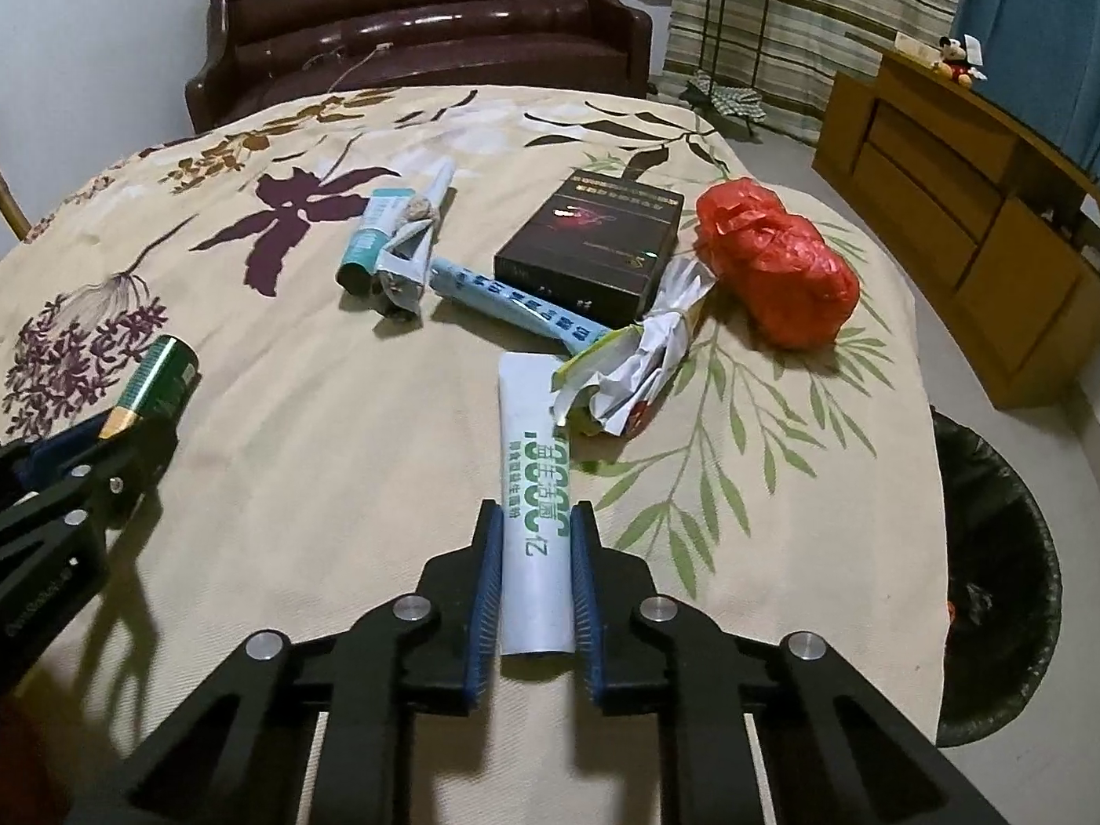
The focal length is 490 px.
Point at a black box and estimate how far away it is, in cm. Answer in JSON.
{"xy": [588, 241], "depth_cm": 17.5}
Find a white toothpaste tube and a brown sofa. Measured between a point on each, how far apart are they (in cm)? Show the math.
White toothpaste tube: pixel (535, 487), depth ~ 12.2 cm
Brown sofa: pixel (420, 18), depth ~ 160.5 cm
Difference in the image plane ~ 177.5 cm
Depth difference = 160.5 - 12.2 = 148.3 cm
Straight-line distance = sqrt(difference in the image plane**2 + depth difference**2) = sqrt(177.5**2 + 148.3**2) = 231.3 cm
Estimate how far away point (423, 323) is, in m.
0.177
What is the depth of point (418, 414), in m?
0.151
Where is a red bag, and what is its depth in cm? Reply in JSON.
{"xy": [777, 273], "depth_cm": 15.0}
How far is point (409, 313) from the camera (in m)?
0.180
